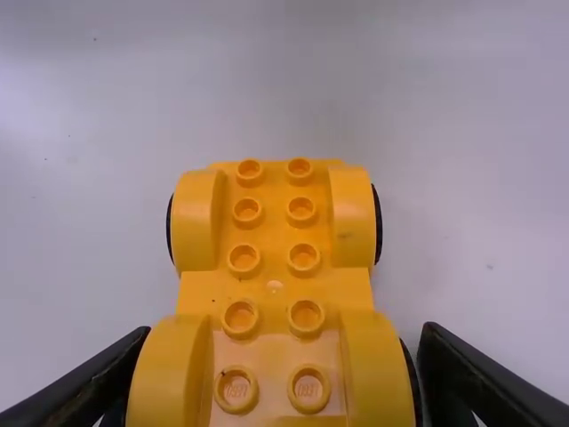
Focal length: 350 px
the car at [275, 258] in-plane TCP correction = 0 centimetres to the left, then 2 centimetres up
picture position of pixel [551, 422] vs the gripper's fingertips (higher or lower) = lower
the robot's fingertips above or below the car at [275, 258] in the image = below
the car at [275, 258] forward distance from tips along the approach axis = 1 centimetre
